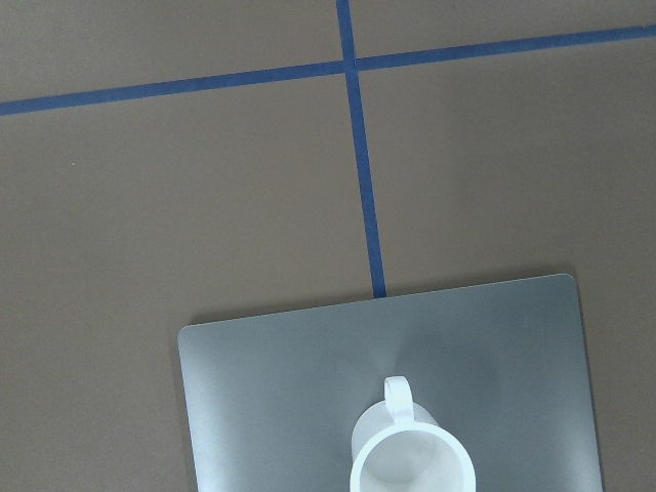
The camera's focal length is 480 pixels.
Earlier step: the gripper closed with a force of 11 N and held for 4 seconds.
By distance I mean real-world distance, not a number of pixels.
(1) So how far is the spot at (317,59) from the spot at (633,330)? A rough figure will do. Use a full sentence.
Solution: From the spot at (317,59) to the spot at (633,330) it is 32 centimetres.
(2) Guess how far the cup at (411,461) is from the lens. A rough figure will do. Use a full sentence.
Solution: The distance from the camera to the cup at (411,461) is 34 centimetres.
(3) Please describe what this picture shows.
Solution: The picture shows, from above, a white mug on a grey rectangular panel, which lies on a brownish-grey surface marked with crossing blue lines.
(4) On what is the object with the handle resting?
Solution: The white mug is resting on the grey rectangular panel.
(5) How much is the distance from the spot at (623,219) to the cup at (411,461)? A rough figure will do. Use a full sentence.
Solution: In the real scene, the spot at (623,219) and the cup at (411,461) are separated by 25 centimetres, point to point.
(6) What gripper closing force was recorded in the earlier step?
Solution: The recorded gripper closing force was 11 N.
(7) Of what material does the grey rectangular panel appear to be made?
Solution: Apparently metal
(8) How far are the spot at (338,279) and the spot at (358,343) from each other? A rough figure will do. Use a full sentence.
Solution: Taking depth into account, the spot at (338,279) and the spot at (358,343) are 5 centimetres apart.
